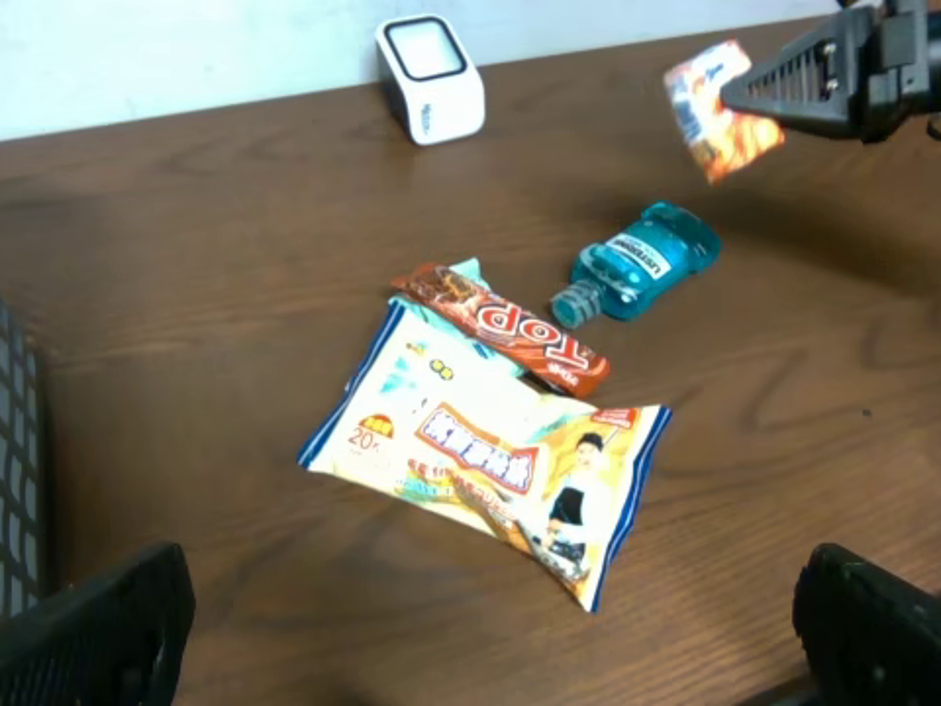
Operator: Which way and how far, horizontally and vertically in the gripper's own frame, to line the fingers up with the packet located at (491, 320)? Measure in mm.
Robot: 1 mm right, 118 mm down.
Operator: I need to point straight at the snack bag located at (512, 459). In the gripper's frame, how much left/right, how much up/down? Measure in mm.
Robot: 15 mm right, 175 mm down.
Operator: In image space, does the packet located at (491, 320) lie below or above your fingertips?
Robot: Above.
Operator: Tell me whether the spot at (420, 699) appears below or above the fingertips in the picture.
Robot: Below.
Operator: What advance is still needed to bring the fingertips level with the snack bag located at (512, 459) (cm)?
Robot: 27.6 cm.
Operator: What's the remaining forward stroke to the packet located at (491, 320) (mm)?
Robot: 375 mm.
